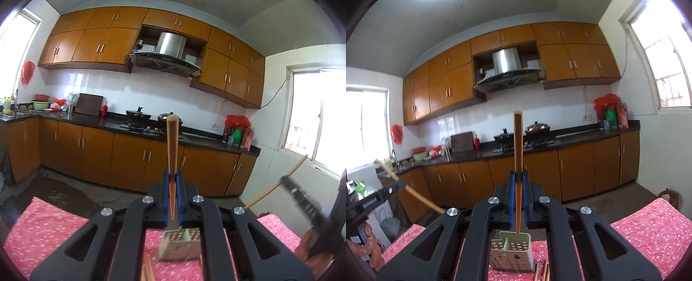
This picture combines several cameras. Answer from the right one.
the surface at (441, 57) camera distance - 1.55 metres
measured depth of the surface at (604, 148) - 1.27 metres
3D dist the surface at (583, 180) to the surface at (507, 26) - 2.34 metres
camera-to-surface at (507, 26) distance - 1.44 metres
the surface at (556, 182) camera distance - 1.39 metres
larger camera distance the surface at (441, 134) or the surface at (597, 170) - the surface at (441, 134)
